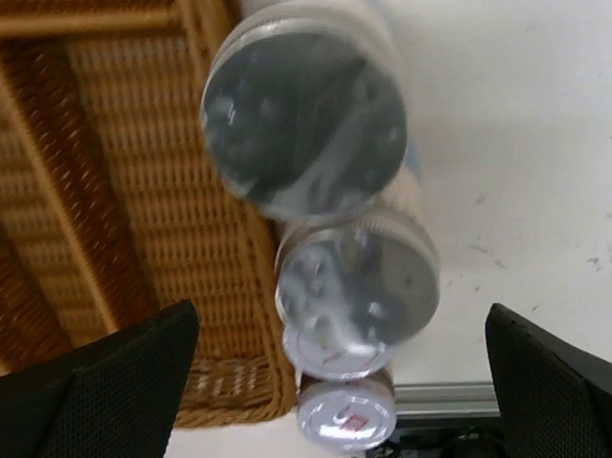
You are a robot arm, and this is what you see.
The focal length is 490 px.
Input: How far does the TCP still need to travel forward to reach the level of the wicker tray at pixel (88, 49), in centimeters? Digits only.
Output: 16.1
Input: On which side, left or right, of the fingers is the wicker tray?
Output: left
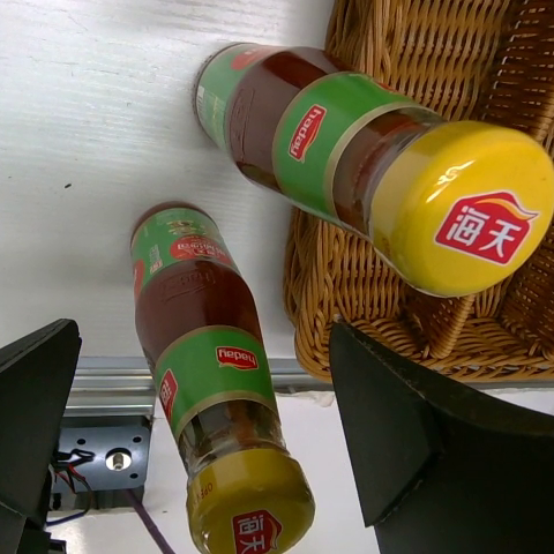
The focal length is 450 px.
Input: How far does the TCP still need to travel forward to reach the level of the brown wicker divided tray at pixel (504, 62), in centimeters? Digits only.
Output: 17.0
Input: On which side, left or right, of the fingers is the yellow-capped bottle at pixel (251, 501)?
Output: right
